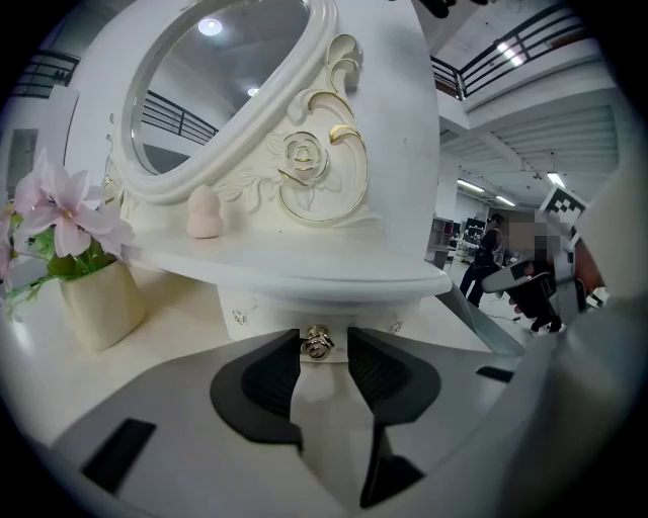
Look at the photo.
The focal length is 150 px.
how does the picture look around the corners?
dark, with fisheye-style black edges

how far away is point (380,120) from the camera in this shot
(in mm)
190 mm

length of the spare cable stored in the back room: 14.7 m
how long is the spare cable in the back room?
14.7 m

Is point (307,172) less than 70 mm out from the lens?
no

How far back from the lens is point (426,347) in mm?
62 mm

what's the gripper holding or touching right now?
looks like a small metallic knob

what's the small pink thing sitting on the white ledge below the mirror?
it's a small, rounded pink object that looks like a makeup sponge.

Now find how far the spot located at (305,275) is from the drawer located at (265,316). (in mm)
51 mm

